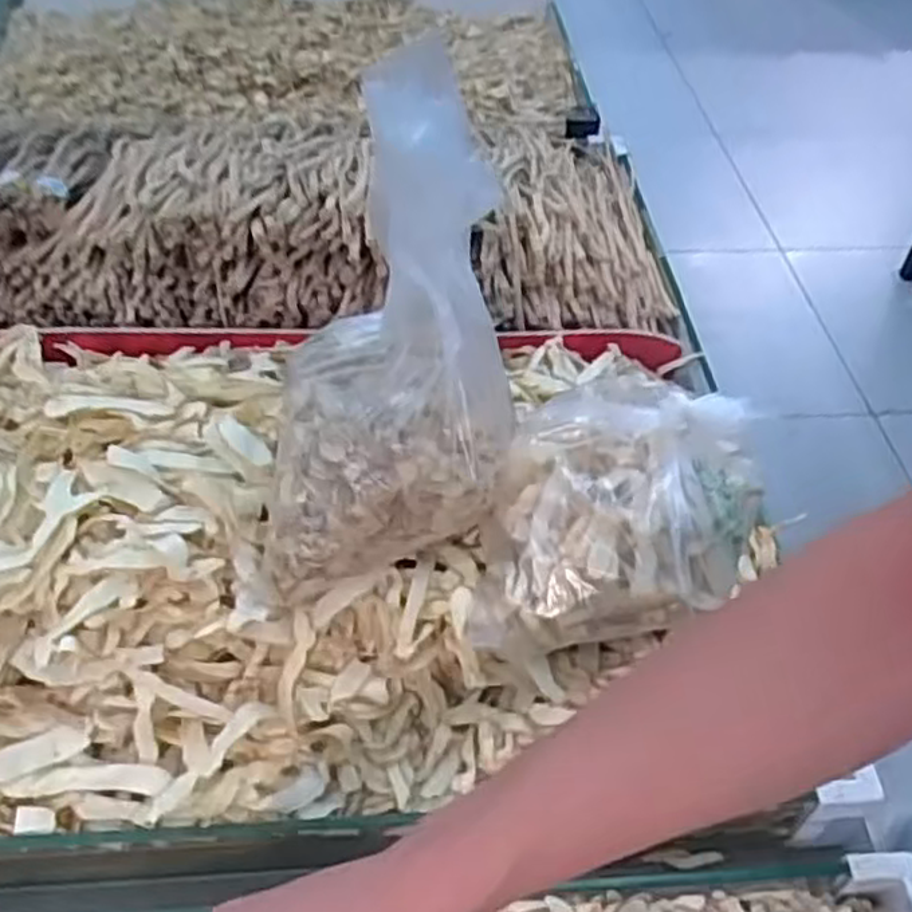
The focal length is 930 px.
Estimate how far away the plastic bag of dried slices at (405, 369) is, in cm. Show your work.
Edges: (434, 36), (361, 572)
Physical size ~ 29.2 cm
Size in pixels = sqrt((434 - 361)**2 + (572 - 36)**2) = 541 px
Depth = focal length * physical size / size in pixels = 930 * 29.2 / 541 = 50.2 cm
